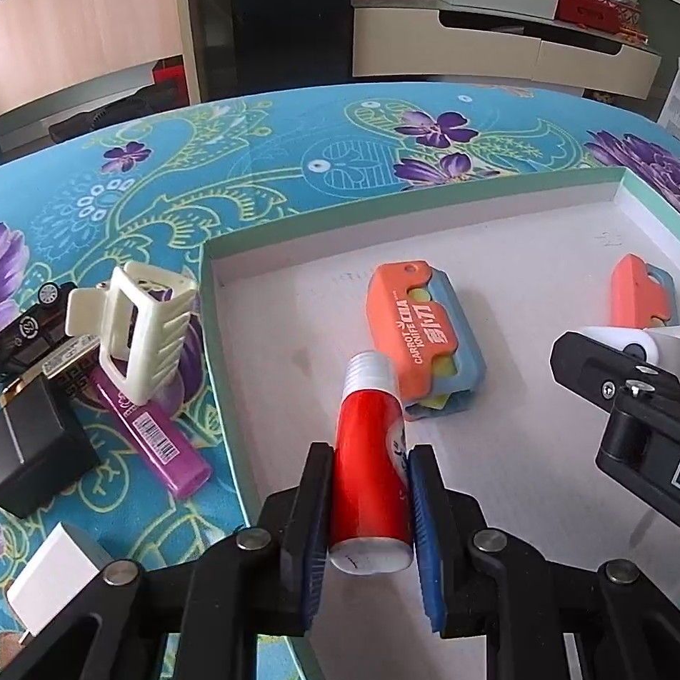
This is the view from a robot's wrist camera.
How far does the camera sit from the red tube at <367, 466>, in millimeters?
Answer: 108
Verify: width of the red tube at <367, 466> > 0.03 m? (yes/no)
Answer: no
